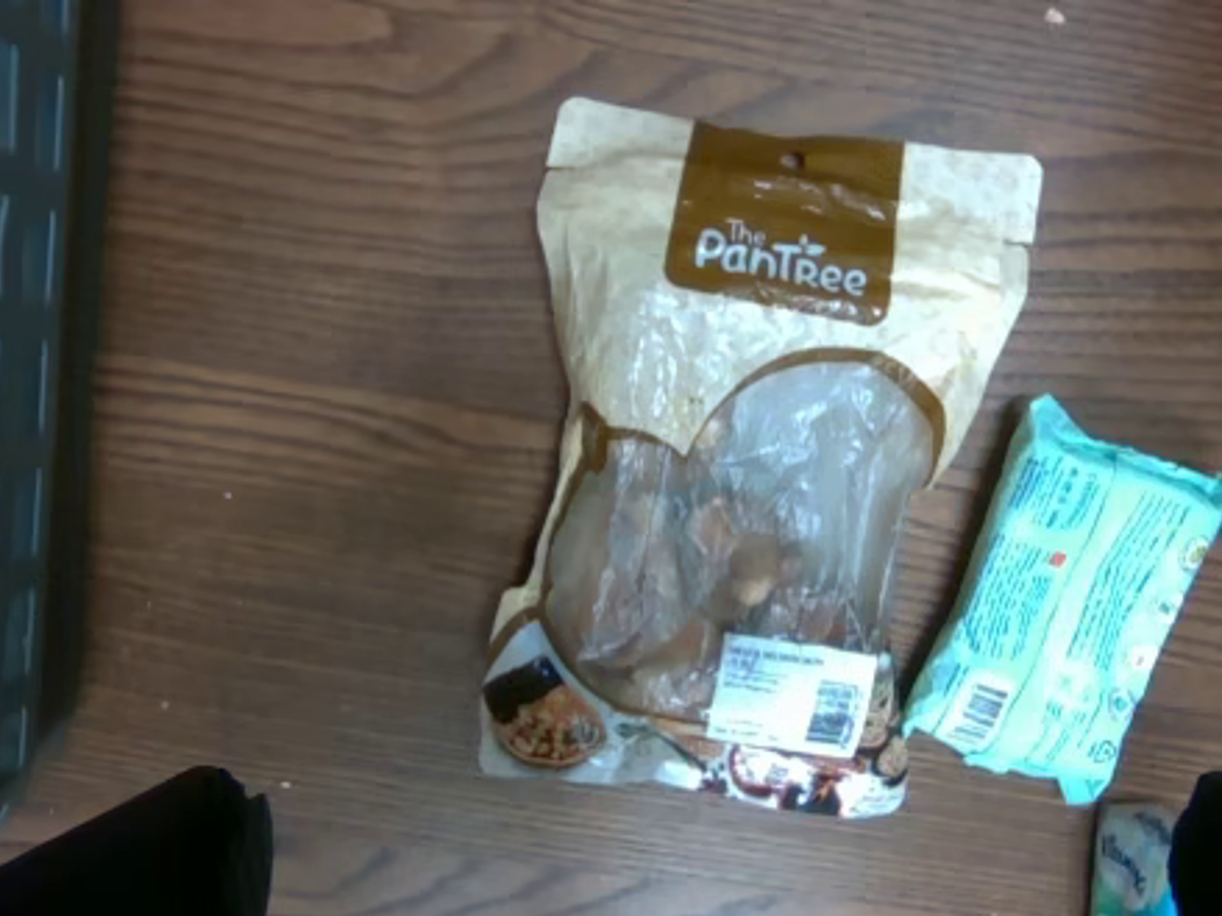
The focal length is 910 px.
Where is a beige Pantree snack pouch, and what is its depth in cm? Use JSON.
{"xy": [789, 274], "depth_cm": 28.0}
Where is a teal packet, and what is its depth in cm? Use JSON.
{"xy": [1106, 516], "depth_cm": 29.2}
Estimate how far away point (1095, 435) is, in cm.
31.8
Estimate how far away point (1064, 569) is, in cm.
29.7
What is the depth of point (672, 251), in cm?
27.7
